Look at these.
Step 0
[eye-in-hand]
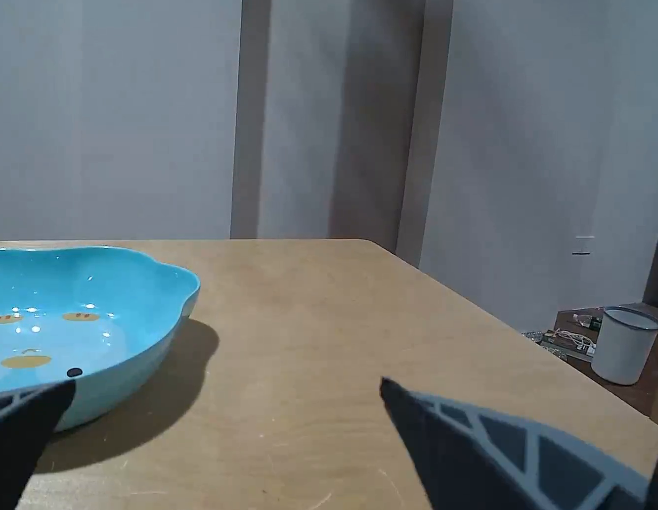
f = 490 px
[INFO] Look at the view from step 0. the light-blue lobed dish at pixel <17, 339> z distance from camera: 32 cm
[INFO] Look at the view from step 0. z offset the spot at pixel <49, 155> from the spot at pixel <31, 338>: 118 cm
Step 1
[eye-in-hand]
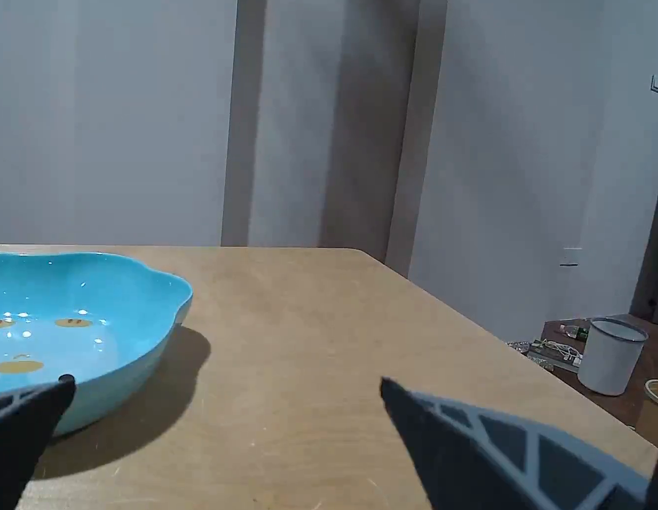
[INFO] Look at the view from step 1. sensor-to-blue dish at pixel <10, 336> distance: 32 cm
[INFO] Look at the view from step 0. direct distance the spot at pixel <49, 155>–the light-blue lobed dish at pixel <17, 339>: 145 cm
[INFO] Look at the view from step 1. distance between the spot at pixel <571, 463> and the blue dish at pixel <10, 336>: 37 cm
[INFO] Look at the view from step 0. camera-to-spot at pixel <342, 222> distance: 206 cm
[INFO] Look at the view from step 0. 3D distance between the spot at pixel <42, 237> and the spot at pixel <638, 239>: 311 cm
